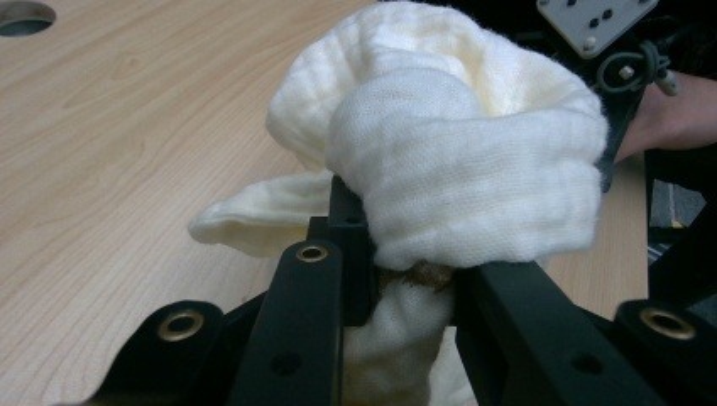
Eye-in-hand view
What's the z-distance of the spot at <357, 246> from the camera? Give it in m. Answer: about 0.081 m
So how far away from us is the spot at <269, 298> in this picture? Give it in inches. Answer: about 2.4 in
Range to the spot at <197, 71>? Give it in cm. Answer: about 29.2 cm
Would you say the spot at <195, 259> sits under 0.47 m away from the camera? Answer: yes
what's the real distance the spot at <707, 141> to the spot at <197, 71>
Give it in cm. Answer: about 38.0 cm
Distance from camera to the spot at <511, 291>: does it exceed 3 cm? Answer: yes
